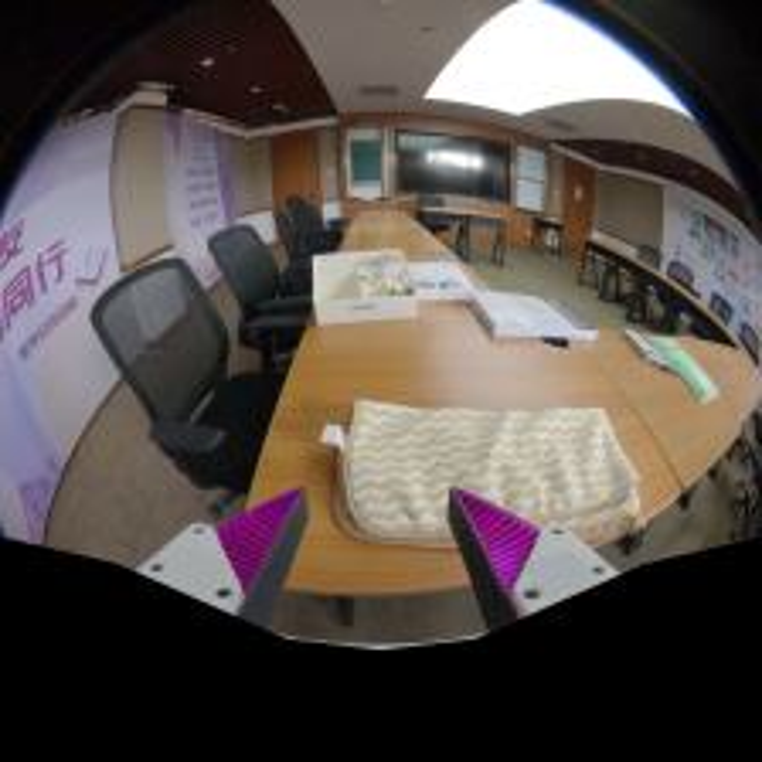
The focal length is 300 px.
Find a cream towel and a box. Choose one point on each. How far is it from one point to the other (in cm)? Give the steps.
Cream towel: pixel (399, 471), depth ~ 28.9 cm
Box: pixel (338, 290), depth ~ 65.7 cm
Offset across the image ~ 31.7 cm
Depth offset = 65.7 - 28.9 = 36.8 cm
Total distance = sqrt(offset across the image**2 + depth offset**2) = sqrt(31.7**2 + 36.8**2) = 48.6 cm
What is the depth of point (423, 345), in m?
0.540
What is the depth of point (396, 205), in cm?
487.3
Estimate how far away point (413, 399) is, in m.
0.419
